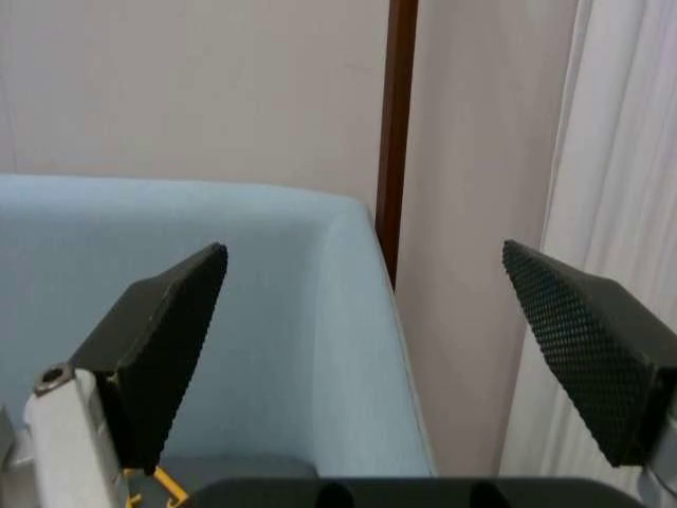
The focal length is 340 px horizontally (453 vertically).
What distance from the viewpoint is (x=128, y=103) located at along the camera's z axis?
65.4 centimetres

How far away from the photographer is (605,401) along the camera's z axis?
0.263ft

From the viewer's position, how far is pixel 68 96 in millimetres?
642

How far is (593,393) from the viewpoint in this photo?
0.274 ft

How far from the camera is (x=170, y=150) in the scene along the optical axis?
677mm

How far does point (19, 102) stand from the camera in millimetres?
634

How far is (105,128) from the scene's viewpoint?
65.8 centimetres

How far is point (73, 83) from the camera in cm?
64.1

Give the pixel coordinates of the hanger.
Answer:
[171,486]
